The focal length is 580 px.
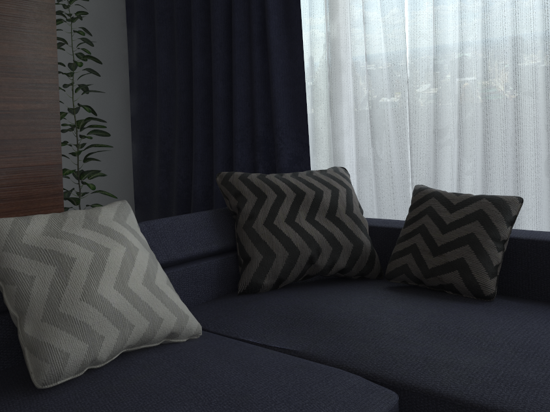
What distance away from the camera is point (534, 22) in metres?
2.50

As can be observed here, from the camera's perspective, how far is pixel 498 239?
1944 millimetres

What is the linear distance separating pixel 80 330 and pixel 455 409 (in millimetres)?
871

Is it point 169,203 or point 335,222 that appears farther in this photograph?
point 169,203

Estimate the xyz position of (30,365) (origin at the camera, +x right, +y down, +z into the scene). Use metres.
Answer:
(-0.56, 0.36, 1.35)

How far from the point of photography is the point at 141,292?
1567 mm

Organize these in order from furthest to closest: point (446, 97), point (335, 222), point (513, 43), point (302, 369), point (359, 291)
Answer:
point (446, 97)
point (513, 43)
point (335, 222)
point (359, 291)
point (302, 369)

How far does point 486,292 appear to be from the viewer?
74.0 inches

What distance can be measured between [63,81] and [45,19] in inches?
49.6

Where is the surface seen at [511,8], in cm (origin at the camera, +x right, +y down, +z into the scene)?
(105, -87, 250)

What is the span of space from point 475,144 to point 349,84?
76cm

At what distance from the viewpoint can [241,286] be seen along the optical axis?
2097 mm

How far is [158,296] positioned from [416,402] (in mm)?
709

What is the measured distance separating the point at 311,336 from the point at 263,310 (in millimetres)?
268

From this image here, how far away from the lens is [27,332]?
1.38 metres

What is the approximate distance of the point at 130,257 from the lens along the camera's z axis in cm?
159

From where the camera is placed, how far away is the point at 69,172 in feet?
10.5

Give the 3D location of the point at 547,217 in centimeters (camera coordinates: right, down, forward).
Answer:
(118, 4, 254)

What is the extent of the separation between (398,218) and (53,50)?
190cm

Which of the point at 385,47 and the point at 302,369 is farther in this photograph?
the point at 385,47

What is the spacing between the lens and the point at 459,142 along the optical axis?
2726 mm

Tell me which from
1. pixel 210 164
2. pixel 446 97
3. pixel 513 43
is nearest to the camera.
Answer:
pixel 513 43

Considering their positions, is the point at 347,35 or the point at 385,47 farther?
the point at 347,35
